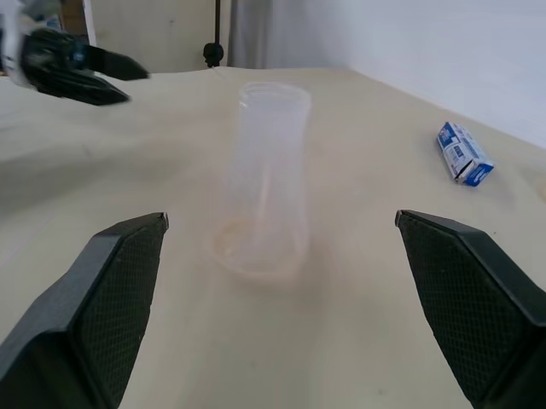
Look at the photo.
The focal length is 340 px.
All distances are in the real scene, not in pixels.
range the point at [92, 366] to the point at [95, 101]	327 millimetres
the point at [439, 221] depth (from camera)	83 millimetres
the point at [120, 300] camera depth	68 millimetres
the point at [333, 49] depth from viewpoint	911 millimetres
nearer of the point at [467, 181] and the point at [95, 101]	the point at [95, 101]
estimated depth of the point at [92, 366]	59 millimetres
the point at [58, 43] depth	300 millimetres
Euclidean distance the point at [333, 49] to the point at [467, 181]	635 millimetres
